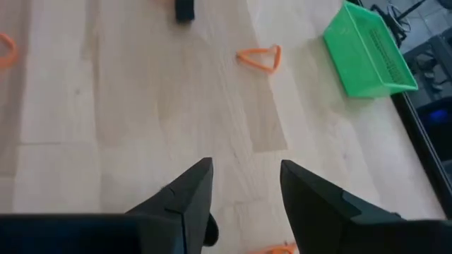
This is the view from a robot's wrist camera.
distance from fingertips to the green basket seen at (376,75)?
30 cm
